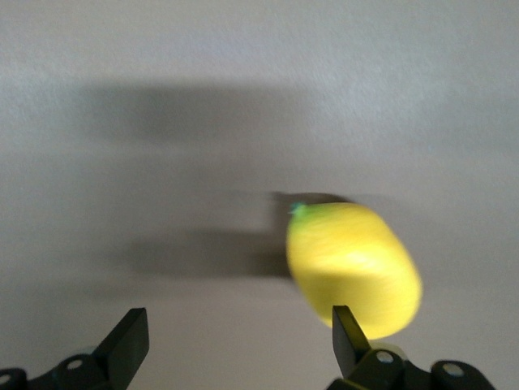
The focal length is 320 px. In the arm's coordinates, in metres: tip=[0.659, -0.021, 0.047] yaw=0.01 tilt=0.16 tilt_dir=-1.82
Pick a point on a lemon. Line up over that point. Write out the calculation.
Lemon: at (349, 260)
Where the gripper would land: (247, 269)
Gap right in the picture: about 0.052 m
Gap up in the picture: about 0.033 m
Picture right, in the arm's axes = (cos(yaw), sin(yaw)) = (cos(0.01), sin(0.01)) = (1.000, 0.010)
Picture up, in the arm's axes = (-sin(yaw), cos(yaw)) = (-0.010, 1.000)
Move = gap right * picture right + gap up * picture up = 0.052 * (1.000, 0.010) + 0.033 * (-0.010, 1.000) = (0.052, 0.034) m
Goal = tip + move = (0.659, -0.021) + (0.052, 0.034) = (0.711, 0.013) m
Distance to move = sqrt(0.052^2 + 0.034^2) = 0.062 m
Lined up before the move (within 0.02 m)? 0.062 >= 0.02, so no
